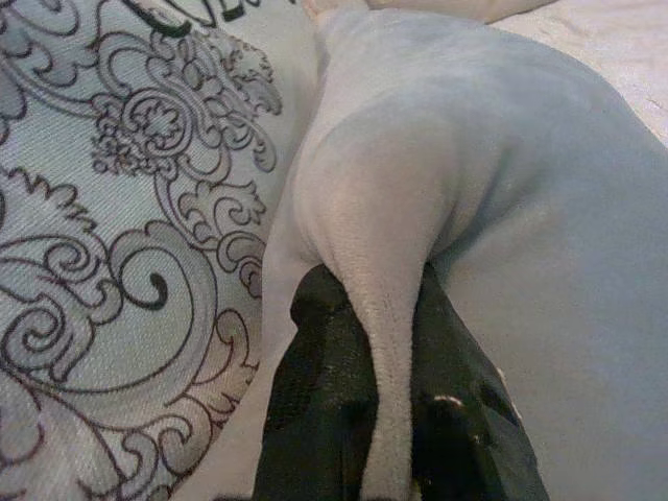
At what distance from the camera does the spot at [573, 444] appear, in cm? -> Looks like 7.7 cm.
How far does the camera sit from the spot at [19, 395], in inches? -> Approximately 4.3 in.
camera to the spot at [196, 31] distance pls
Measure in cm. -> Roughly 21.8 cm from the viewpoint.
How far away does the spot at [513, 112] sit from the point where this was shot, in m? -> Around 0.109 m.
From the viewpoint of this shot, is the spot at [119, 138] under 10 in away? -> Yes.
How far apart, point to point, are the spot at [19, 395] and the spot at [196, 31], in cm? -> Around 18.7 cm.
